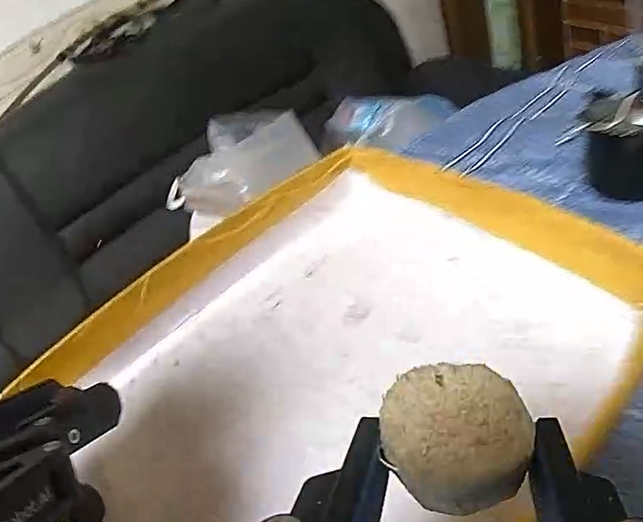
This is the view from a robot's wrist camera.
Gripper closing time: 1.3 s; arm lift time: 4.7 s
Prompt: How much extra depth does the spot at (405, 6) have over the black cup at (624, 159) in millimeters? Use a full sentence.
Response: The depth gap between the black cup at (624, 159) and the farther spot at (405, 6) is 1026 millimetres.

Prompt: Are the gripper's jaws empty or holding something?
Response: Holding something

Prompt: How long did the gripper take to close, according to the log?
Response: The gripper took 1.3 s to close.

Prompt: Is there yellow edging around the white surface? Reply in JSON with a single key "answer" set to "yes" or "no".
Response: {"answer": "yes"}

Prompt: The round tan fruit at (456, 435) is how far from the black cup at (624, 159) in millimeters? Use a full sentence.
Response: The segment joining the black cup at (624, 159) and the round tan fruit at (456, 435) has a length of 231 millimetres.

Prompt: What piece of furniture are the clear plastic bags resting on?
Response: The black padded seat

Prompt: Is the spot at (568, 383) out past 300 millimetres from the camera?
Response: Nope

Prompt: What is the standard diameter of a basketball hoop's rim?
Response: A standard basketball rim is 18 inches, or about 46 cm, across.

